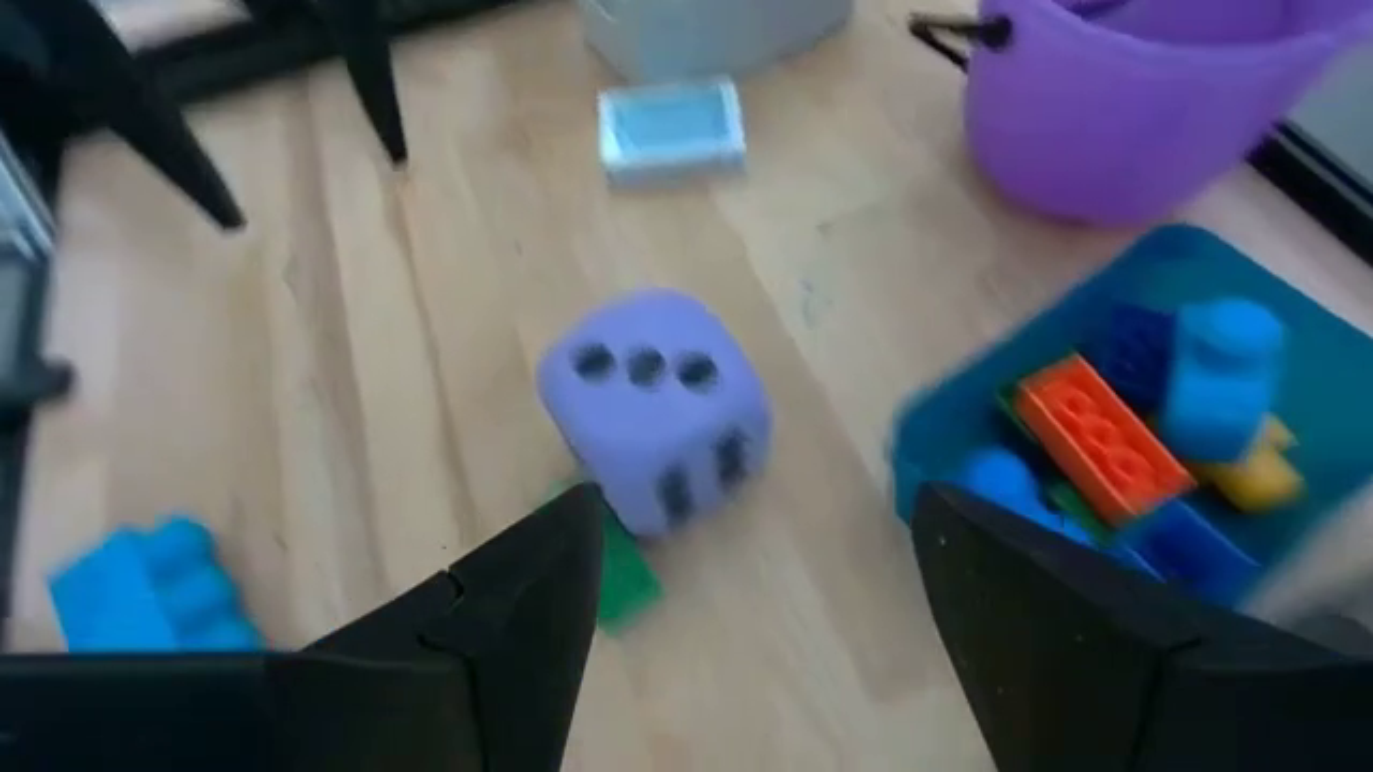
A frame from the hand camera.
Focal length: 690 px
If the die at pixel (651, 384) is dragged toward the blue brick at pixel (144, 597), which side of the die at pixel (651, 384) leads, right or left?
Left.

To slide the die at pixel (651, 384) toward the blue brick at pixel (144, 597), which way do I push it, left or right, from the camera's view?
Left.

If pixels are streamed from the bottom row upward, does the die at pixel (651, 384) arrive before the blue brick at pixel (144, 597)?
No.

